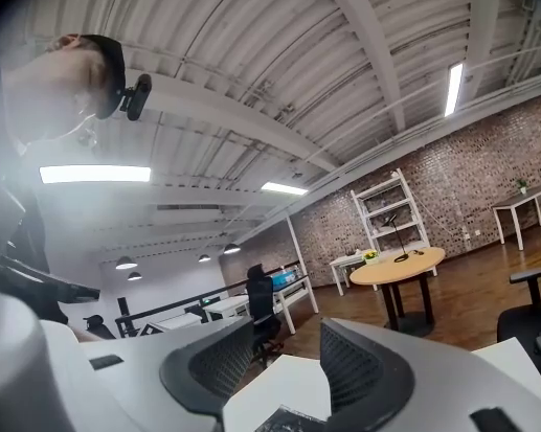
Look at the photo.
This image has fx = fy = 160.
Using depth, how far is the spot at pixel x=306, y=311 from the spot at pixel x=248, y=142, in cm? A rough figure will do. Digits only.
320
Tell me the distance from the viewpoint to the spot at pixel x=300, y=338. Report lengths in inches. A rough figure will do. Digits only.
70
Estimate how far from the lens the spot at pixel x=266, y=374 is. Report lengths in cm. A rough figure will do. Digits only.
41
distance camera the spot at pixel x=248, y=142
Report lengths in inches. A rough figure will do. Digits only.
93
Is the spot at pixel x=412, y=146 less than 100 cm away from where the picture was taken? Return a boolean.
false
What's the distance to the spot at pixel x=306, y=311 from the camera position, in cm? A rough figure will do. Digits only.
273
